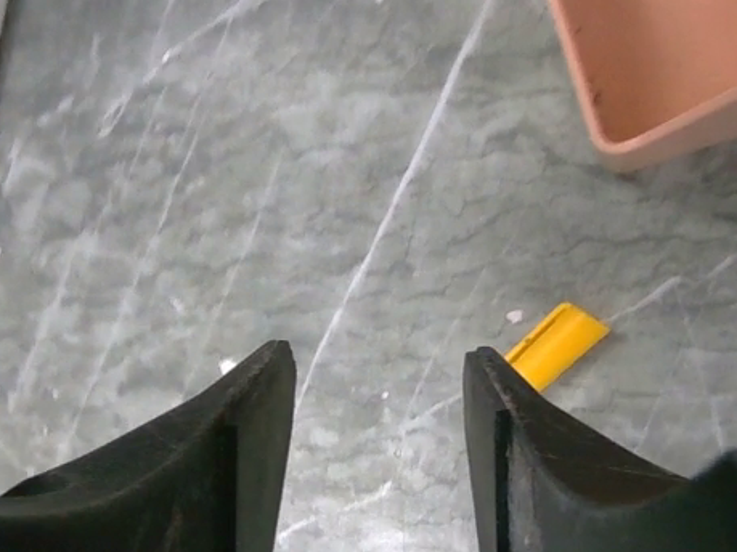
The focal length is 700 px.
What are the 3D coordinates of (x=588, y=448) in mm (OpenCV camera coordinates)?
(28, 22, 86)

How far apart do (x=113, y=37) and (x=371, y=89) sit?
0.334 feet

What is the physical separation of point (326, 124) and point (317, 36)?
29mm

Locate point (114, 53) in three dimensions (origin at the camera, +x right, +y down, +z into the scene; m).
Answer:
(-0.090, -0.079, 0.253)

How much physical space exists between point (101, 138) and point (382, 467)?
0.502ft

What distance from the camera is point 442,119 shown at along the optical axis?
0.691 ft

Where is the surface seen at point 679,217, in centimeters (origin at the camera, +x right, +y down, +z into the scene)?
(8.6, -1.6, 18.7)

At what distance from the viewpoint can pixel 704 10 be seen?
0.182 metres

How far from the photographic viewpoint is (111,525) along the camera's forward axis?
0.066 metres

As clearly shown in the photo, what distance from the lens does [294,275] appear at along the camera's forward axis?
0.752 feet

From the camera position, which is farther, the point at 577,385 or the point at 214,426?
the point at 577,385

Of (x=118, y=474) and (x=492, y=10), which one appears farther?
(x=492, y=10)

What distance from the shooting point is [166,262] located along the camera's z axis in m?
0.247

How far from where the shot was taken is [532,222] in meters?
0.202

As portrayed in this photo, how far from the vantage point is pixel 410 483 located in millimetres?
217

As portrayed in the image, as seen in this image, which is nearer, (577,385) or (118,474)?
(118,474)

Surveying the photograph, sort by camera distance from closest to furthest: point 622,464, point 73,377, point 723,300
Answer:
1. point 622,464
2. point 723,300
3. point 73,377

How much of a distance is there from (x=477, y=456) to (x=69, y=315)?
183 millimetres

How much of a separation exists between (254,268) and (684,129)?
0.142m

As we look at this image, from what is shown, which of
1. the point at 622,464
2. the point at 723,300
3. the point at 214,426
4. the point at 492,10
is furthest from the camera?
the point at 492,10

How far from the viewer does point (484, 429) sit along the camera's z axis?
12.1cm

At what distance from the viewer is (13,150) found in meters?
0.270
